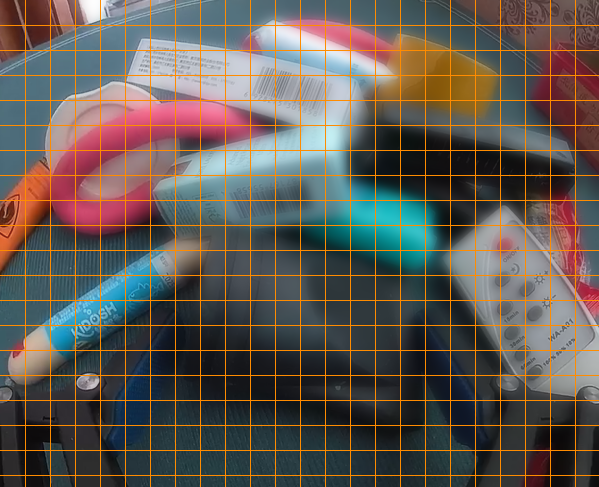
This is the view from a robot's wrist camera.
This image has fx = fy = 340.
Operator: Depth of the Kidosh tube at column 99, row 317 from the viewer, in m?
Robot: 0.10 m.
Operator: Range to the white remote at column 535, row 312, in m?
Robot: 0.10 m.
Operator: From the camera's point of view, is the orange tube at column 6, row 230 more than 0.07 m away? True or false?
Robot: True.
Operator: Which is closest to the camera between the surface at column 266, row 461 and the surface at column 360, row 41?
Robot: The surface at column 266, row 461.
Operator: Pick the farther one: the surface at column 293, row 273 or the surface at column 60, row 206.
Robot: The surface at column 60, row 206.
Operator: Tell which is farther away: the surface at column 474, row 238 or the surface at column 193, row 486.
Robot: The surface at column 474, row 238.
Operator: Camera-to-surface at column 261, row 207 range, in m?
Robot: 0.11 m.
